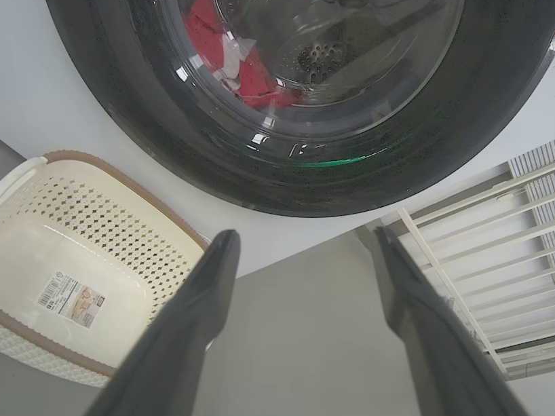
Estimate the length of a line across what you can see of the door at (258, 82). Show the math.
Physical size ≈ 46.8 cm
Edge pixels: (85, 82), (539, 82)
Apparent size = 539 − 85 = 454 px
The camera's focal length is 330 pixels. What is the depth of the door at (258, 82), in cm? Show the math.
Depth = focal length × physical size / apparent size = 330 × 46.8 / 454 = 34.0 cm
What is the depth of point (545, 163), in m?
1.407
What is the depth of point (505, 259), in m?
1.758
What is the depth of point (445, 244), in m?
1.732
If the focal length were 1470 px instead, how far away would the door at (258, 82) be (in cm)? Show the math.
Depth = focal length × physical size / apparent size = 1470 × 46.8 / 454 = 151.5 cm
